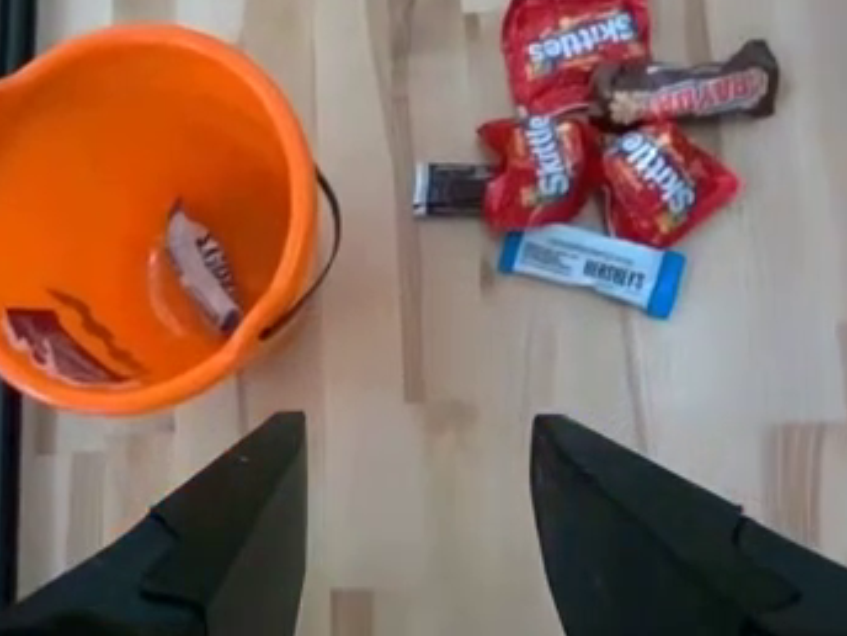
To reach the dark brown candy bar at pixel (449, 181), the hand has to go right.
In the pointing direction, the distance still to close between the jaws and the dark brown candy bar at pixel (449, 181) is 34cm.
